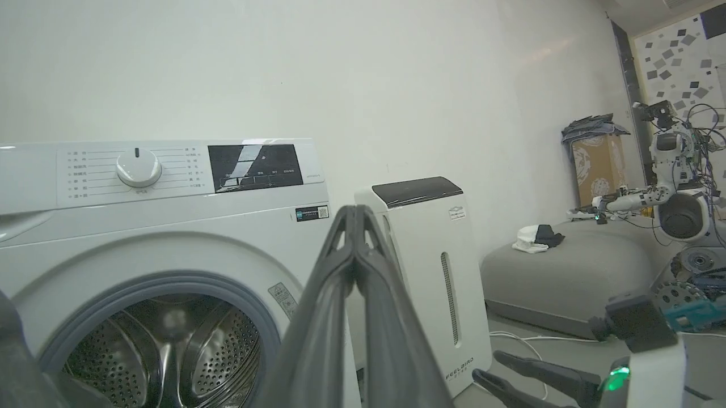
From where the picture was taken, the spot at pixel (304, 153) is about 0.558 m away.
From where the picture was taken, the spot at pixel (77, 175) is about 0.378 m away.
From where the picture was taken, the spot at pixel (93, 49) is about 0.706 m away.
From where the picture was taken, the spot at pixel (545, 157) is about 1.764 m away.
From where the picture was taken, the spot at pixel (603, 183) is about 1.763 m away.
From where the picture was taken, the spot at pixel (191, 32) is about 0.866 m away.
